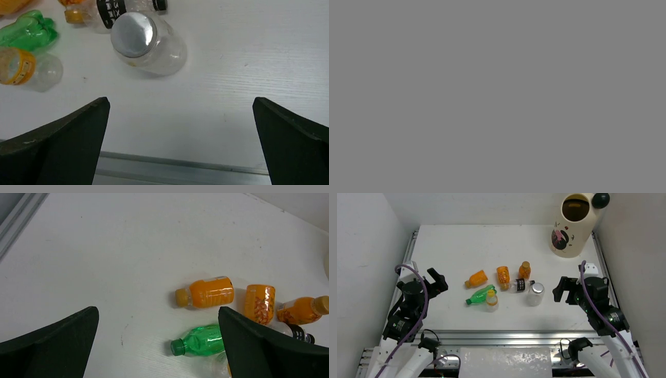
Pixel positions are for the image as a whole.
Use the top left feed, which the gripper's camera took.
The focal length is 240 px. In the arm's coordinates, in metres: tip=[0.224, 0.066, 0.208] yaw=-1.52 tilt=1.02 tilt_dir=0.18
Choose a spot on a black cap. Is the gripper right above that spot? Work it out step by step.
Black cap: pixel (160, 0)
Going straight down, the gripper lands at: (214, 104)
Offset right in the image ~ -0.073 m
Offset up in the image ~ 0.155 m
Image right, in the arm's axes = (cos(yaw), sin(yaw)) = (cos(-1.52), sin(-1.52)) = (0.051, -0.999)
Image up, in the arm's axes = (-sin(yaw), cos(yaw)) = (0.999, 0.051)
Move = offset right * image right + offset up * image up = -0.073 * (0.051, -0.999) + 0.155 * (0.999, 0.051) = (0.151, 0.081) m
Target = tip + move = (0.224, 0.066) + (0.151, 0.081) = (0.375, 0.147) m
Distance to move = sqrt(0.151**2 + 0.081**2) = 0.171 m
Lined up (within 0.02 m)? 0.171 >= 0.02, so no
